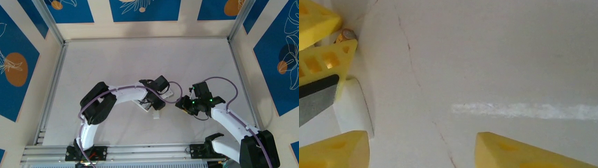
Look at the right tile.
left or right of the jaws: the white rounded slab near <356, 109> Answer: left
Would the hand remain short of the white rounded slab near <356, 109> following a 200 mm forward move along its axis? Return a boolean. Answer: false
